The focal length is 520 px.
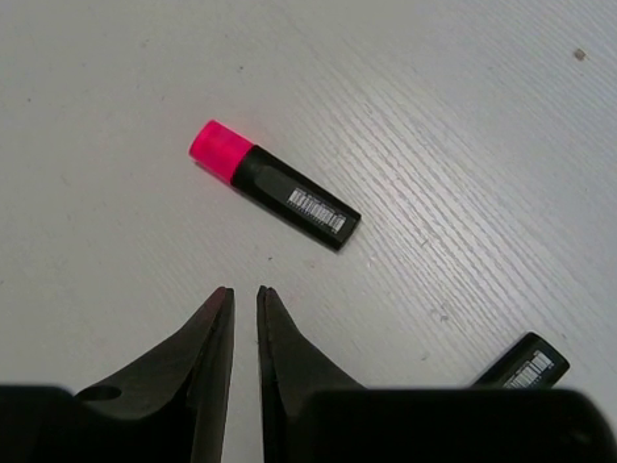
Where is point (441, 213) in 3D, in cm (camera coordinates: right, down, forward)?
(7.1, -0.9, 28.4)

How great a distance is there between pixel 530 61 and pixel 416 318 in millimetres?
153

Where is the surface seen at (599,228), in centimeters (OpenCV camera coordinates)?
(14.7, -0.1, 27.1)

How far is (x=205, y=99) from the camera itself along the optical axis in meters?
0.317

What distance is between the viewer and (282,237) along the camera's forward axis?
29.5 cm

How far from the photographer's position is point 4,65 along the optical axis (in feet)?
1.139

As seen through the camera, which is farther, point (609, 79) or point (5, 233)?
point (5, 233)

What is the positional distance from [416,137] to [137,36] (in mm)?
192

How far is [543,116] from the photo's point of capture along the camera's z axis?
0.932ft

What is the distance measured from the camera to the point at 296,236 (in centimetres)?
29.4

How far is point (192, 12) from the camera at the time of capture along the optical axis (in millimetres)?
329

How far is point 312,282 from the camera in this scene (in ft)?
0.947

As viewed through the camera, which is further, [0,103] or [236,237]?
[0,103]

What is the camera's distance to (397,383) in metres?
0.273

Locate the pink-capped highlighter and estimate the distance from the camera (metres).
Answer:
(274, 184), 0.286 metres

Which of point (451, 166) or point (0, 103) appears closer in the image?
point (451, 166)

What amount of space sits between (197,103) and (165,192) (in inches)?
2.34

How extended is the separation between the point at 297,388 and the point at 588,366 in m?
0.233
